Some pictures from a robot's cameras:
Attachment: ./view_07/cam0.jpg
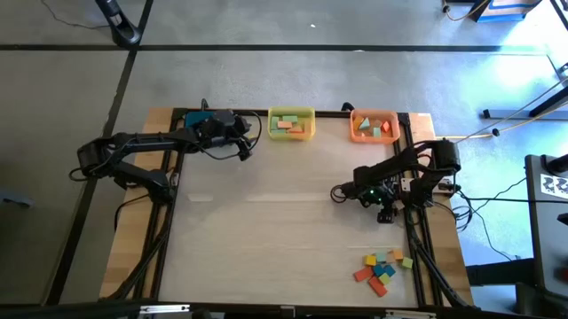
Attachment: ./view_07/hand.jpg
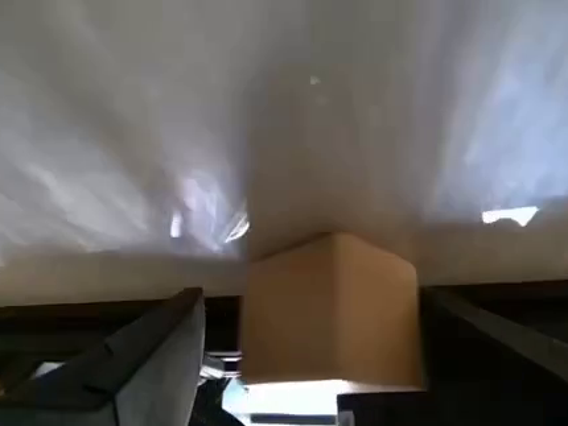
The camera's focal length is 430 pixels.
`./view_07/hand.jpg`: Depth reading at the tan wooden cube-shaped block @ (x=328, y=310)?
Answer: roughly 85 mm
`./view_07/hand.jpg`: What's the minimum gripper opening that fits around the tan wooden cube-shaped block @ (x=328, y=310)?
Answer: roughly 28 mm
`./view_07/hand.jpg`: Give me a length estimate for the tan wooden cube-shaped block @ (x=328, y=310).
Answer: roughly 40 mm
